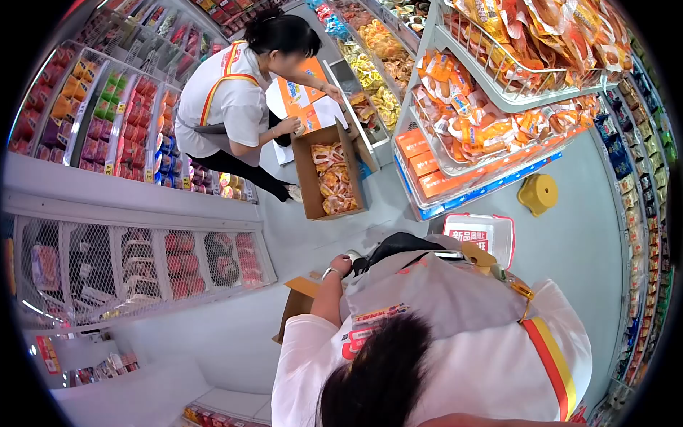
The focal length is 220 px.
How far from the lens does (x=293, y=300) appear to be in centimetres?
112.3

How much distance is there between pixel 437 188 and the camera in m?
0.694

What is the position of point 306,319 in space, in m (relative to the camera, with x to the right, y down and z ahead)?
(-0.067, 0.205, 0.390)

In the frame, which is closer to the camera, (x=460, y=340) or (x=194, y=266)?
(x=460, y=340)

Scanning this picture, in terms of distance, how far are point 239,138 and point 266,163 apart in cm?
83.1

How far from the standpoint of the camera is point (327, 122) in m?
1.554

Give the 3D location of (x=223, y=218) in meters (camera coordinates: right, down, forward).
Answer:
(-0.751, 0.031, 1.271)

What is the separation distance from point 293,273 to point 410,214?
3.055 feet

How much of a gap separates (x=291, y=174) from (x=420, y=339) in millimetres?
1600

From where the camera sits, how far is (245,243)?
1460mm

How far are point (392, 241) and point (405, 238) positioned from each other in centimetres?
3.7

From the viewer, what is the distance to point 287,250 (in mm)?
1602

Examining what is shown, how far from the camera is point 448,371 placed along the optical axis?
6.27 inches

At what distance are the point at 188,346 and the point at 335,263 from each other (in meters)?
2.191

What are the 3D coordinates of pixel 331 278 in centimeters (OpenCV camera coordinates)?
(-2.8, 18.5, 61.6)

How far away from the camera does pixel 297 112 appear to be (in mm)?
1607

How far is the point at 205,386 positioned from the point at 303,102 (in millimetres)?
3604

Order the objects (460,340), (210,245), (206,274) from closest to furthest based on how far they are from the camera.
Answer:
(460,340) < (206,274) < (210,245)

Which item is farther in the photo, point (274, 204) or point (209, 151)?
point (274, 204)

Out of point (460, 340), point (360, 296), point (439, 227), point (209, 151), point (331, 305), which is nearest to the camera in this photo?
point (460, 340)

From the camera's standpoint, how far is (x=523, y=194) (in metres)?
1.152

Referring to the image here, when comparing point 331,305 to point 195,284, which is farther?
point 195,284

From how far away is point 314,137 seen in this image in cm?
150.6
